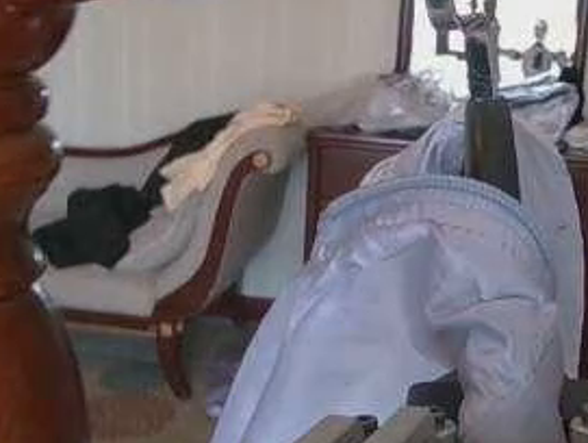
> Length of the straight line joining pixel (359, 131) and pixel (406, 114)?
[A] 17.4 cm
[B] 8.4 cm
A
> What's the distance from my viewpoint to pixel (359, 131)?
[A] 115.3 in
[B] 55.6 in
A
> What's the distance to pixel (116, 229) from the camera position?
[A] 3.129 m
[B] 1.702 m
A
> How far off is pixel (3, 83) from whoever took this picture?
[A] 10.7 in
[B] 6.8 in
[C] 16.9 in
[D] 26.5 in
A
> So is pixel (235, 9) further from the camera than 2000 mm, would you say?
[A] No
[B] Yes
B
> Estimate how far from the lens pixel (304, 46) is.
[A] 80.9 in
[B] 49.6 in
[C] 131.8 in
C
